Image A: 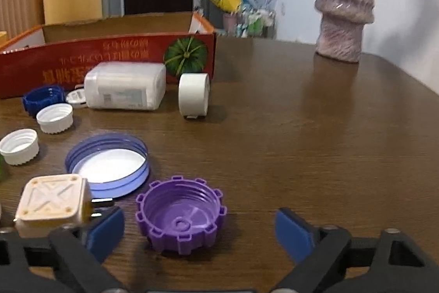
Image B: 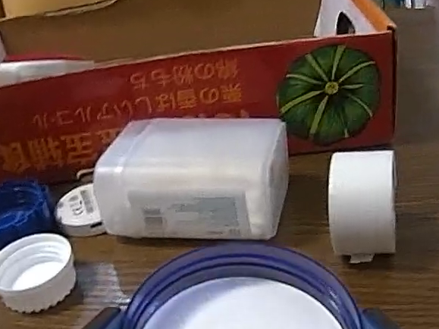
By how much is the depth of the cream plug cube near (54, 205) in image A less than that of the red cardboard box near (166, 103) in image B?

161 mm

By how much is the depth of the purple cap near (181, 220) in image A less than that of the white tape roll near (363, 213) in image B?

47 mm

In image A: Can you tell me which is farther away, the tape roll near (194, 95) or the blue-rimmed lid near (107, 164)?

the tape roll

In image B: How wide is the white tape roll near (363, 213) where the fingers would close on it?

about 27 mm

